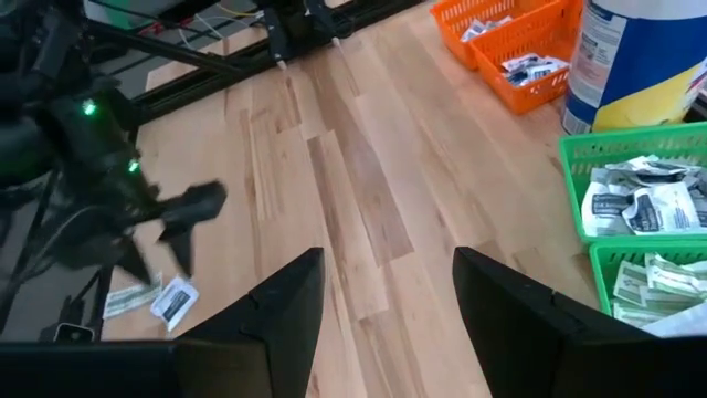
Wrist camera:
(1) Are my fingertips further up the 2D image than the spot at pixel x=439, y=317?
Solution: yes
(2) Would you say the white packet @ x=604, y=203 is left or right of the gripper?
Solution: right
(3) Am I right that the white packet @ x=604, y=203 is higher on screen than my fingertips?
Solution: yes
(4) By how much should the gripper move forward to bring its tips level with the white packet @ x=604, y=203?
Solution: 195 mm
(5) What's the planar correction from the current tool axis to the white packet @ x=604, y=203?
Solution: 205 mm right; 58 mm down
